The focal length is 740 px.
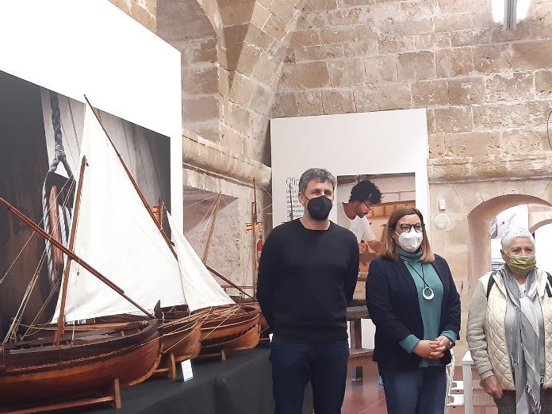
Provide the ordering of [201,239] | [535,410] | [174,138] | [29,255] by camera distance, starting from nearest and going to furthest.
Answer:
[535,410] → [29,255] → [174,138] → [201,239]

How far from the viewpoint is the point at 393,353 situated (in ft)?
10.9

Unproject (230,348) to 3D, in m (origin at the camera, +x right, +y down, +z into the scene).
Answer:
(-0.28, 0.89, 4.61)

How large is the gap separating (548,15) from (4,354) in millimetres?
7808

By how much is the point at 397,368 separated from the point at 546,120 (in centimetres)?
618

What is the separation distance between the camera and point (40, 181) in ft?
14.3

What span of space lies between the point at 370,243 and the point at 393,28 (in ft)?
8.87

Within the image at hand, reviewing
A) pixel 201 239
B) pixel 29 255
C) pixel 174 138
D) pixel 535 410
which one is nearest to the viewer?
pixel 535 410

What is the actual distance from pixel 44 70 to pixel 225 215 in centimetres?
440

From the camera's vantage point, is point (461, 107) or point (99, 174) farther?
point (461, 107)

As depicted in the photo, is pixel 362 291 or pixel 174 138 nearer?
pixel 174 138

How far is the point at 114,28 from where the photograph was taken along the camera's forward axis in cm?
525

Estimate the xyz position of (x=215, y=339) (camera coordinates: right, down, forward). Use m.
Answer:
(-0.34, 0.76, 4.24)

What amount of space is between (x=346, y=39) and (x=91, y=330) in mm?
6645

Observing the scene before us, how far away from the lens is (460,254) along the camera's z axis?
896 cm

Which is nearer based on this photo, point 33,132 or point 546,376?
point 546,376

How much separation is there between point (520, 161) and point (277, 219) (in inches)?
123

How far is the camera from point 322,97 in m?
9.56

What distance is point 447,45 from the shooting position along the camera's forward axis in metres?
9.03

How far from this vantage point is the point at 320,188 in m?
3.27

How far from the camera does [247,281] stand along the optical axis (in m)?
8.78

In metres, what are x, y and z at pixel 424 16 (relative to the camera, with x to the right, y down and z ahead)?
(1.84, -2.35, 9.11)

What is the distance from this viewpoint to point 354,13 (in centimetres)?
935
